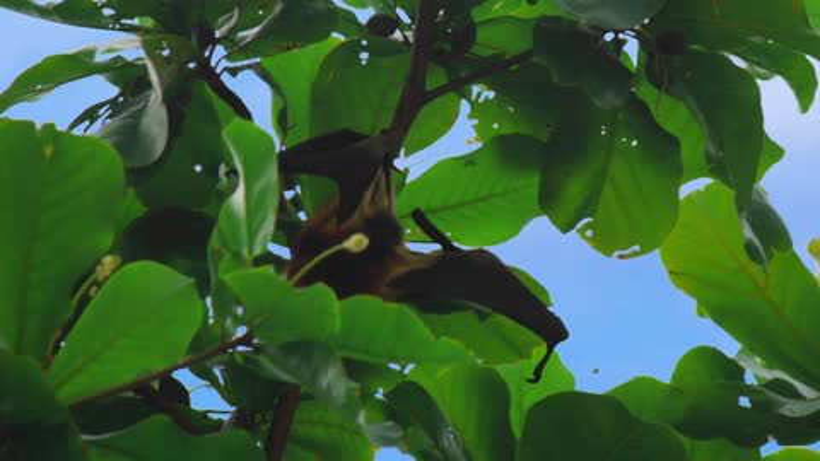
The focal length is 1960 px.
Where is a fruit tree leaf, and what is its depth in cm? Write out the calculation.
Location: (127, 332)
Edge pixels: (55, 390), (190, 279)
Size in the image = sqrt((190 - 55)^2 + (390 - 279)^2) = 175 px
Real size ≈ 15.7 cm
Distance = focal length * real size / size in the image = 1960 * 15.7 / 175 = 175.8 cm
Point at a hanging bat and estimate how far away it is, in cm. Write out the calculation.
Location: (390, 248)
Edge pixels: (281, 166), (554, 347)
Size in the image = sqrt((554 - 281)^2 + (347 - 166)^2) = 328 px
Real size ≈ 33.7 cm
Distance = focal length * real size / size in the image = 1960 * 33.7 / 328 = 201.4 cm
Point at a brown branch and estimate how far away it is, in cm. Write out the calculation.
Location: (168, 369)
Edge pixels: (70, 405), (251, 337)
Size in the image = sqrt((251 - 70)^2 + (405 - 337)^2) = 193 px
Real size ≈ 17.2 cm
Distance = focal length * real size / size in the image = 1960 * 17.2 / 193 = 174.7 cm
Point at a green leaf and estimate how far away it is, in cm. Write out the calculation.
Location: (612, 176)
Edge pixels: (573, 93), (646, 251)
Size in the image = sqrt((646 - 573)^2 + (251 - 93)^2) = 174 px
Real size ≈ 21.5 cm
Distance = focal length * real size / size in the image = 1960 * 21.5 / 174 = 242.2 cm
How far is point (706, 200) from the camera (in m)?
2.500
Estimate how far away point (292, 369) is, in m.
1.710
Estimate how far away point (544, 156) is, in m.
2.394
